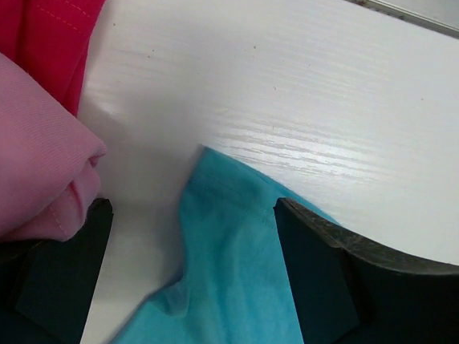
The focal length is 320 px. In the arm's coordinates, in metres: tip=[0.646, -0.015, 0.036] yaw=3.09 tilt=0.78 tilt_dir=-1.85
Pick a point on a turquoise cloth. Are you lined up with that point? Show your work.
Turquoise cloth: at (229, 308)
Going straight down, the gripper lands at: (188, 197)
Error right in the image: about 0.024 m
Error up in the image: about -0.067 m
Image right, in the arm's axes = (cos(yaw), sin(yaw)) = (cos(3.09), sin(3.09)) = (-0.999, 0.052)
Image up, in the arm's axes = (-sin(yaw), cos(yaw)) = (-0.052, -0.999)
Move = error right * image right + error up * image up = 0.024 * (-0.999, 0.052) + (-0.067) * (-0.052, -0.999) = (-0.020, 0.068) m
Target = tip + move = (0.646, -0.015) + (-0.020, 0.068) = (0.626, 0.053) m
Length of the move = sqrt((-0.020)^2 + 0.068^2) = 0.071 m
Lined up (within 0.02 m)? 0.071 >= 0.02, so no
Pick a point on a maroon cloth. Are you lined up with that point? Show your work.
Maroon cloth: at (37, 16)
Going straight down, the gripper lands at: (188, 197)
Error right in the image: about -0.059 m
Error up in the image: about 0.076 m
Image right, in the arm's axes = (cos(yaw), sin(yaw)) = (cos(3.09), sin(3.09)) = (-0.999, 0.052)
Image up, in the arm's axes = (-sin(yaw), cos(yaw)) = (-0.052, -0.999)
Move = error right * image right + error up * image up = -0.059 * (-0.999, 0.052) + 0.076 * (-0.052, -0.999) = (0.055, -0.079) m
Target = tip + move = (0.646, -0.015) + (0.055, -0.079) = (0.701, -0.094) m
Length of the move = sqrt(0.055^2 + (-0.079)^2) = 0.096 m
Lined up (within 0.02 m)? 0.096 >= 0.02, so no
